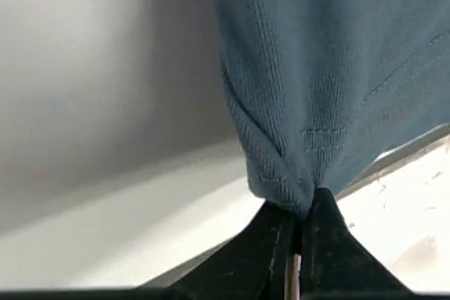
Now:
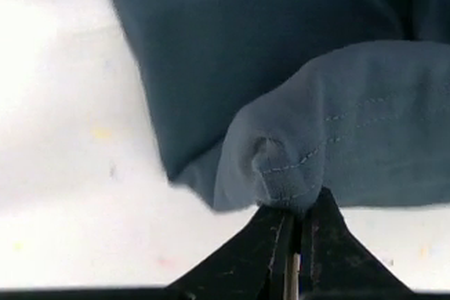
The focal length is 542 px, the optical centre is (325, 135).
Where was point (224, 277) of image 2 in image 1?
on the gripper
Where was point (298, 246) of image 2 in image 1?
on the gripper
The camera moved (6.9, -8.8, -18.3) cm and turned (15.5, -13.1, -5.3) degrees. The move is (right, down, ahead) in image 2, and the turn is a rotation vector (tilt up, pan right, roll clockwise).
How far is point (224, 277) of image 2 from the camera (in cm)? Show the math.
Match in image 1: it moves with the camera, so can't triangulate
Depth ≈ 8.2 cm
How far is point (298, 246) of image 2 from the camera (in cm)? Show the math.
Match in image 1: it moves with the camera, so can't triangulate
Depth ≈ 10.7 cm
